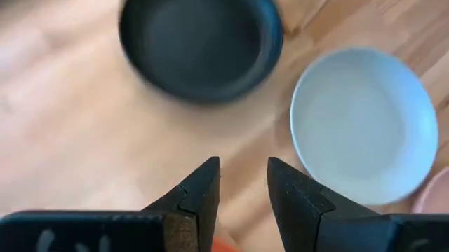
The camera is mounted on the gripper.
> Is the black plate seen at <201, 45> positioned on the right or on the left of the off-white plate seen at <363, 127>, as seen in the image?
left
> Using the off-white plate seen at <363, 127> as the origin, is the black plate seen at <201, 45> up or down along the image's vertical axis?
up
